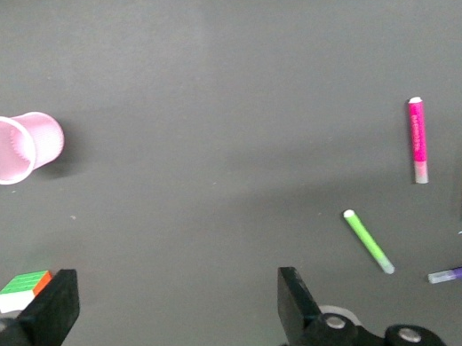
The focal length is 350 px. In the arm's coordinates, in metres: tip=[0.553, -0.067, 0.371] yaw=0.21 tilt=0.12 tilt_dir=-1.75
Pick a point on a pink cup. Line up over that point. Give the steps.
Pink cup: pixel (7, 147)
Where the gripper would land: (204, 154)
Gap right in the picture ~ -0.284 m
Gap up in the picture ~ 0.019 m
Picture right, in the arm's axes = (cos(yaw), sin(yaw)) = (cos(0.21), sin(0.21)) = (0.978, 0.208)
Picture up, in the arm's axes = (-sin(yaw), cos(yaw)) = (-0.208, 0.978)
Move = gap right * picture right + gap up * picture up = -0.284 * (0.978, 0.208) + 0.019 * (-0.208, 0.978) = (-0.282, -0.040) m
New position = tip + move = (0.553, -0.067) + (-0.282, -0.040) = (0.271, -0.107) m
Length of the move = sqrt((-0.282)**2 + (-0.040)**2) = 0.285 m
Lined up to begin with (within 0.02 m)? 0.285 >= 0.02, so no
